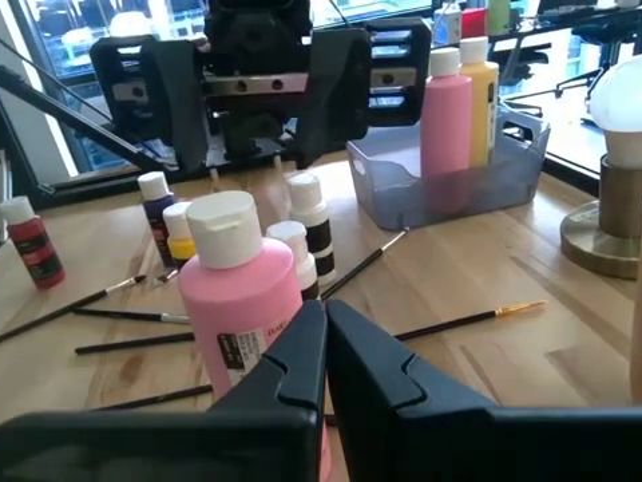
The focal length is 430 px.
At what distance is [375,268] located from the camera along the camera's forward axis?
1.365 feet

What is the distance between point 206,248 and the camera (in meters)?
0.165

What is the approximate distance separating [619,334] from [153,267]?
0.422 m

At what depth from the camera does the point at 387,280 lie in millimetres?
396

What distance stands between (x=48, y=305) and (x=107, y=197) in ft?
1.049

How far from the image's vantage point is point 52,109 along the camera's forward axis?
25.20 inches

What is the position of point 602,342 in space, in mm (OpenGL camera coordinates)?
(187, -67, -300)

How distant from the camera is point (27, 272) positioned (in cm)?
50.0

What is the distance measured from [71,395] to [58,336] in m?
0.089

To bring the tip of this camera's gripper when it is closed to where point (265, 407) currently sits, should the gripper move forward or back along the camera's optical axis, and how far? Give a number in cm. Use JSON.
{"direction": "back", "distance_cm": 5.2}

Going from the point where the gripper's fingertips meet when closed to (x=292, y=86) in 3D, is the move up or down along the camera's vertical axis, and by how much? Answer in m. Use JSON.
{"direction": "up", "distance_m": 0.106}

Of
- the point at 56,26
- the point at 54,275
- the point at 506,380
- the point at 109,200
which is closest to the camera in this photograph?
the point at 506,380

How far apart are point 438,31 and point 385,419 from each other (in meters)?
2.565

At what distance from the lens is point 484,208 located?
1.575ft

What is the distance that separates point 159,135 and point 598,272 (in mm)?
349

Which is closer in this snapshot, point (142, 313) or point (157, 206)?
point (142, 313)

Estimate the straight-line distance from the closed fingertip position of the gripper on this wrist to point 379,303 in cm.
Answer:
26.4

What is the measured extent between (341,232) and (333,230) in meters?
0.011

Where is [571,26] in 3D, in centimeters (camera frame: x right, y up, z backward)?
(133.9, 115.3, -242.0)

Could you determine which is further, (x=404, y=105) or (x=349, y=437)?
(x=404, y=105)

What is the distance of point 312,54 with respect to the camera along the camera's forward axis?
8.52 inches

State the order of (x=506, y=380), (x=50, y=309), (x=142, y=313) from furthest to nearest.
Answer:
(x=50, y=309), (x=142, y=313), (x=506, y=380)

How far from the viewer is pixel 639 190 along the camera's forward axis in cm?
34.3

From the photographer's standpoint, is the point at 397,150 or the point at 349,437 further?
the point at 397,150

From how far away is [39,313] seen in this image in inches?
16.34

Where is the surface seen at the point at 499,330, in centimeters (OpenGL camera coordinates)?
(12.8, -6.4, -32.2)

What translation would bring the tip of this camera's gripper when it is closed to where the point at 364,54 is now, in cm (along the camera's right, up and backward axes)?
(1.8, 11.3, -11.0)
